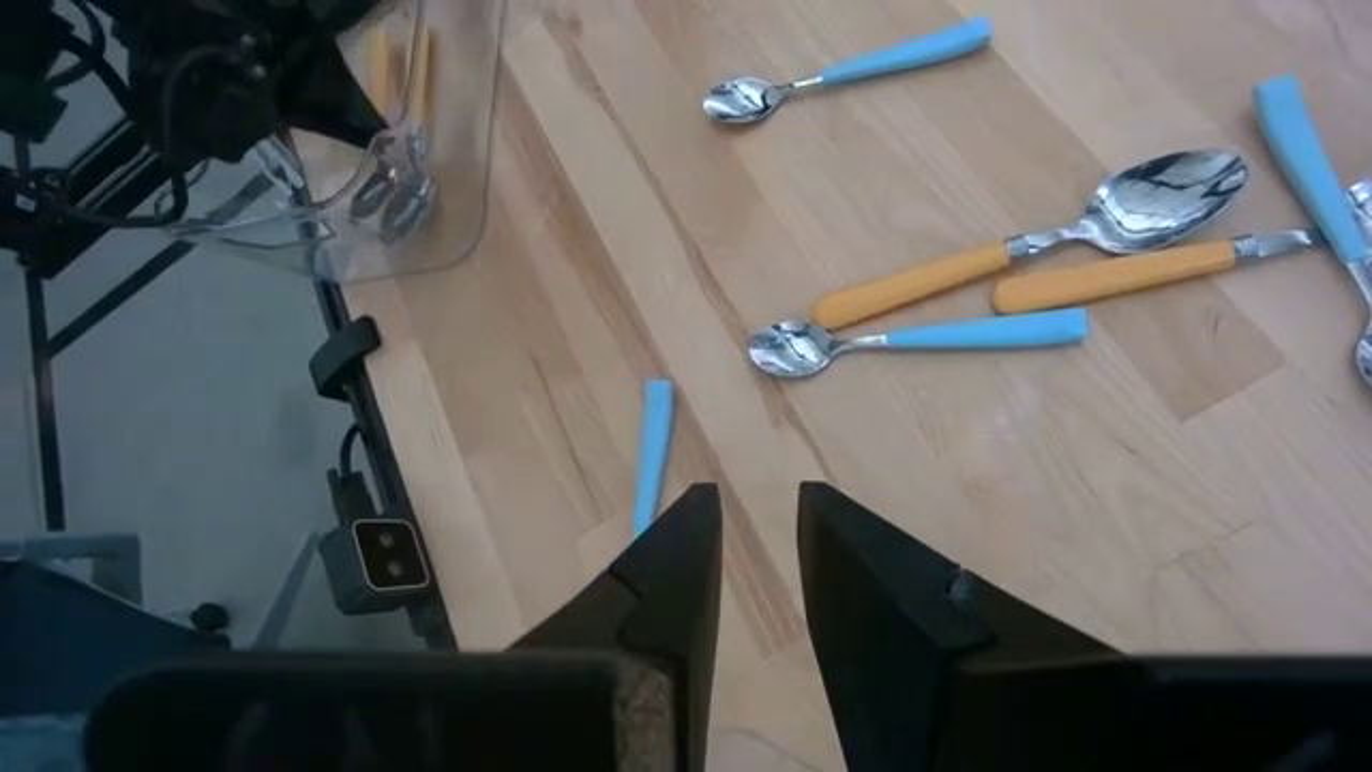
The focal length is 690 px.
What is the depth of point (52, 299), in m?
2.145
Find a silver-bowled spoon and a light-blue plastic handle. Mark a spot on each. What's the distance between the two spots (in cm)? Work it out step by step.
Silver-bowled spoon: pixel (744, 97), depth: about 39.4 cm
Light-blue plastic handle: pixel (1283, 116), depth: about 29.7 cm
Difference in the image plane: about 23.1 cm
Depth difference = 39.4 - 29.7 = 9.7 cm
Total distance = sqrt(difference in the image plane^2 + depth difference^2) = sqrt(23.1^2 + 9.7^2) = 25.1 cm
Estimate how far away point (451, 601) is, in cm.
40.3
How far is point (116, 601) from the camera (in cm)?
99.0
